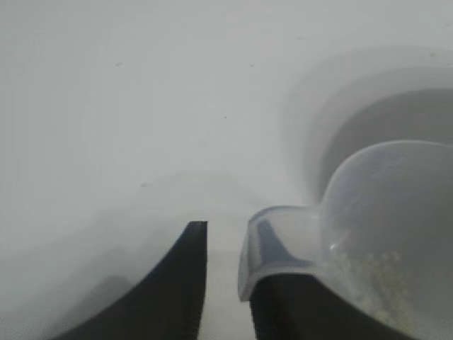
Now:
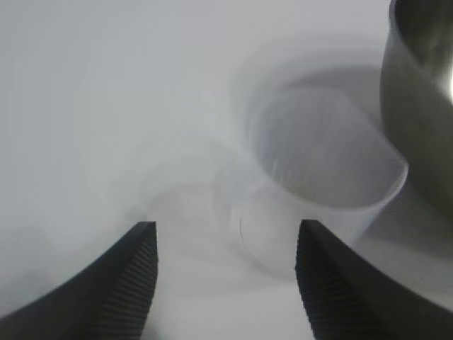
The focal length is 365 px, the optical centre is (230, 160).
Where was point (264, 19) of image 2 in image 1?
[313, 11]
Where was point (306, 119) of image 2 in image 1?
[381, 145]
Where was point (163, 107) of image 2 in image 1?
[190, 129]
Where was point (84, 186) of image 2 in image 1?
[82, 249]
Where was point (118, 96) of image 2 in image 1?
[131, 115]
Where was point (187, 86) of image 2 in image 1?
[220, 99]
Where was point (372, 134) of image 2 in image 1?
out of view
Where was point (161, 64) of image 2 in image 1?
[186, 71]
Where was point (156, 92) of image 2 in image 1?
[180, 109]
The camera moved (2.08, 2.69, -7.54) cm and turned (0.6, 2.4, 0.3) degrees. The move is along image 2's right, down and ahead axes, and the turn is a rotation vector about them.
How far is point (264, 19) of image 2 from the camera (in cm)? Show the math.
In image 1: (313, 11)
Lens distortion: small
With the camera's turn undone = (313, 11) rotated by (-0.6, -2.4, -0.3) degrees = (296, 16)
Disparity in x = 296 - 264 = 32 px
Pixels from centre = 296 - 230 = 66 px
Depth = (focal length * move right - pixels from centre * move ahead) / disparity = (365 * 2.08 - 66 * (-7.54)) / 32 = (759.2 - (-497.64)) / 32 = 1256.84 / 32 = 39.3 cm
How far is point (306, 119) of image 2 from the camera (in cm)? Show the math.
In image 1: (381, 145)
Lens distortion: small
With the camera's turn undone = (381, 145) rotated by (-0.6, -2.4, -0.3) degrees = (363, 148)
Disparity in x = 363 - 306 = 57 px
Pixels from centre = 363 - 230 = 133 px
Depth = (focal length * move right - pixels from centre * move ahead) / disparity = (365 * 2.08 - 133 * (-7.54)) / 57 = (759.2 - (-1002.82)) / 57 = 1762.02 / 57 = 30.9 cm
